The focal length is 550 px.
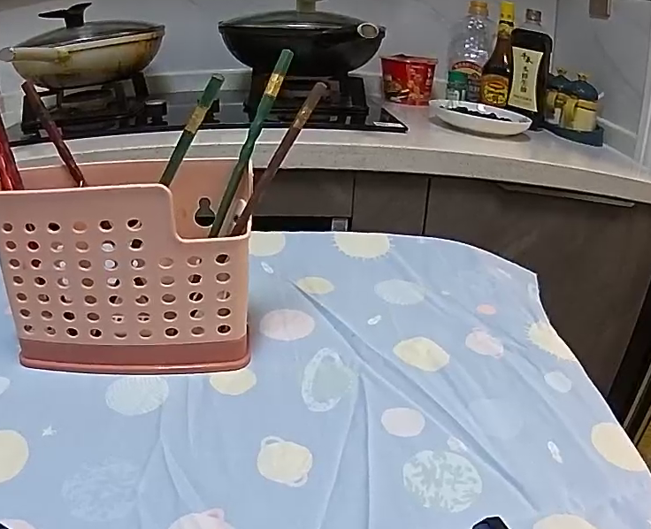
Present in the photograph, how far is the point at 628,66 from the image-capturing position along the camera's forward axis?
3.305 ft

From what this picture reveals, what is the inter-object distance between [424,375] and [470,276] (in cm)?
19.6

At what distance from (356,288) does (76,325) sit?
262mm

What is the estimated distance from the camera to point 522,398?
393 millimetres

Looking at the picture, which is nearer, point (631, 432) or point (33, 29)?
point (631, 432)

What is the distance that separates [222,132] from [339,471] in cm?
66.0

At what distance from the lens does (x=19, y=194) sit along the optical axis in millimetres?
318

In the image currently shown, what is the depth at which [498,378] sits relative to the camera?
415 millimetres

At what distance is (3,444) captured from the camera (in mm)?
300

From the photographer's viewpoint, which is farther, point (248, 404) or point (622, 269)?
point (622, 269)

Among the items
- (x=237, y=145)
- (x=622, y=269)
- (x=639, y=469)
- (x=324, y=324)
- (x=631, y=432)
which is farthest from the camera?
(x=631, y=432)

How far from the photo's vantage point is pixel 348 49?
95.1 centimetres

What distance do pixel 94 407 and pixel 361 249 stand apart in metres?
0.335

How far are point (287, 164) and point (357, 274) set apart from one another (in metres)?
0.313

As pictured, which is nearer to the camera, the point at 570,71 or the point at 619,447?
the point at 619,447

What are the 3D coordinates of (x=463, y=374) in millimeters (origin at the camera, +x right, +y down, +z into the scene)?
(110, 82, 416)

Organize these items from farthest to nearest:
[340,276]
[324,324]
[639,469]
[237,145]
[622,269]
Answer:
[622,269], [237,145], [340,276], [324,324], [639,469]

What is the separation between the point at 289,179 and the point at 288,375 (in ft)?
1.574

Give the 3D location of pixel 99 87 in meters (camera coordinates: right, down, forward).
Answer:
(-0.436, -0.378, 1.010)

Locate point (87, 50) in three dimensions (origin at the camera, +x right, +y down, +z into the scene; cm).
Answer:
(-40.4, -40.5, 87.4)

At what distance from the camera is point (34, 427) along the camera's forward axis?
320mm

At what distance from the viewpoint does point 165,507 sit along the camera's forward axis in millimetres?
274

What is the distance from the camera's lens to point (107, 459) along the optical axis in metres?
0.302
